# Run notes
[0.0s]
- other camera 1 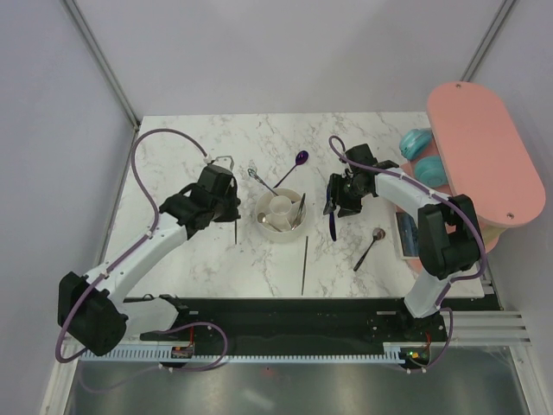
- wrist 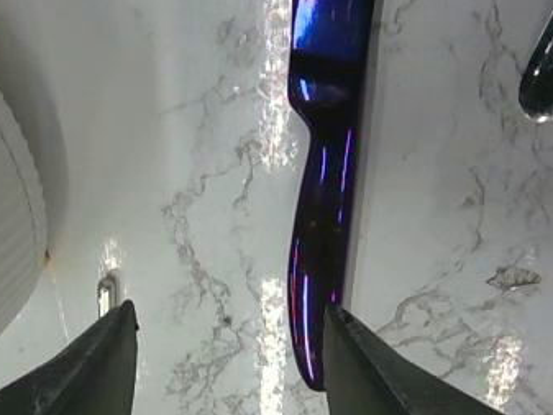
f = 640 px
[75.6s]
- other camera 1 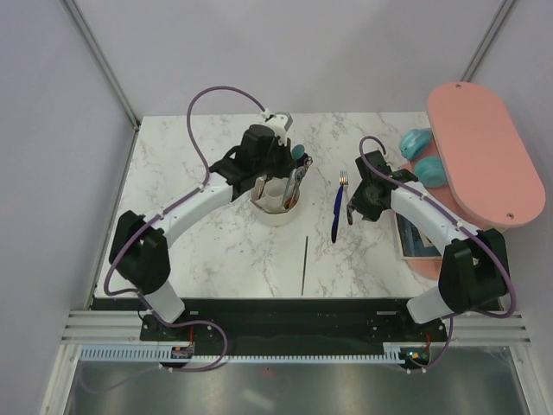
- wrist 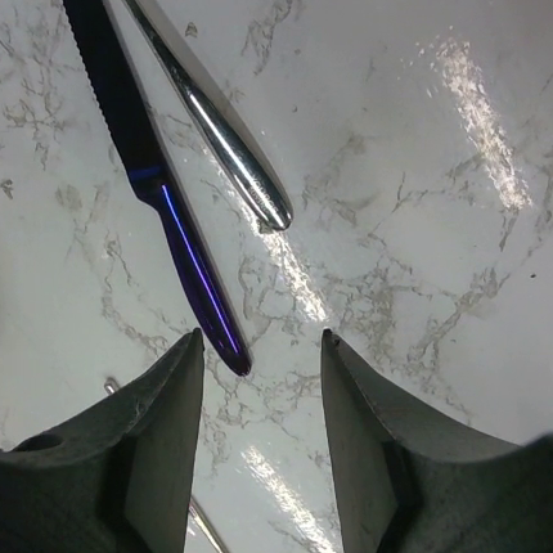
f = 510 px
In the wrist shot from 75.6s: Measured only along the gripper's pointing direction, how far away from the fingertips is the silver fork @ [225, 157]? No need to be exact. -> 9 centimeters
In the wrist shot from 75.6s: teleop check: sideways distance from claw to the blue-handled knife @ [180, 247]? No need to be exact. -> left: 4 centimeters
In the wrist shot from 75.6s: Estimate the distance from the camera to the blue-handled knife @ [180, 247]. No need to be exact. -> 23 centimeters
